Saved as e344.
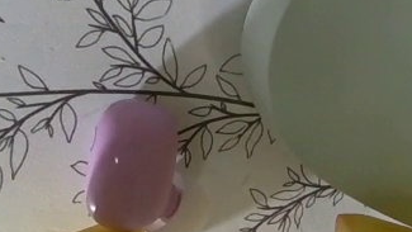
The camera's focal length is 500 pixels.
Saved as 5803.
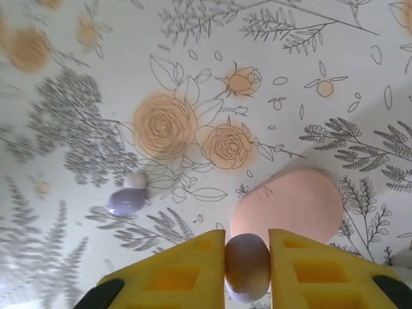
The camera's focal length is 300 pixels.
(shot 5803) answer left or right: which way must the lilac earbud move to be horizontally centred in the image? right
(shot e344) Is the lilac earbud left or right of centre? left
